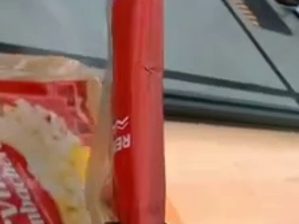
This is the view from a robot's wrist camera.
Q: How far does the camera sit from the surface at (40, 173)? Use centimeters.
A: 19.9
Q: In terms of distance to the camera, which is greater: the surface at (279, 82) or the surface at (233, 215)?
A: surface at (279, 82)
Q: Please tell me the depth of the surface at (118, 32) as seen from the camera. Use centimeters.
A: 10.3
Q: Quick one: depth of the surface at (70, 16)? Use centimeters.
A: 220.6
Q: If I'm looking through this camera, how far away is the surface at (254, 195)? Use centimeters.
A: 37.8
Q: Guess how far the surface at (125, 70) is from the lens. Use centimeters.
A: 10.0
Q: Could you work out the distance between the surface at (254, 195) and the surface at (70, 16)? Use centimeters.
A: 196.9
